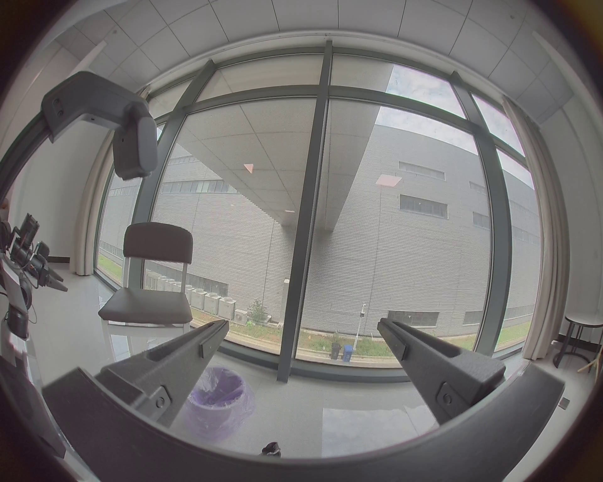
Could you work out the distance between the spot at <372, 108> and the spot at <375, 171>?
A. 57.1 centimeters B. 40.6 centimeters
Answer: A.
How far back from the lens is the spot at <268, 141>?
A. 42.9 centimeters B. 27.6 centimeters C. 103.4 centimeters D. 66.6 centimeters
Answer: C.
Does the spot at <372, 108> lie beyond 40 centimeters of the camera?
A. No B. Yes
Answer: B.
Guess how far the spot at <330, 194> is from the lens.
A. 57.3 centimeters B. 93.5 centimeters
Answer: B.
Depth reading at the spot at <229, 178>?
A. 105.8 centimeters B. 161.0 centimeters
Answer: A.
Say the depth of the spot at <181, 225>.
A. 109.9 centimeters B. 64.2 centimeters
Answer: A.
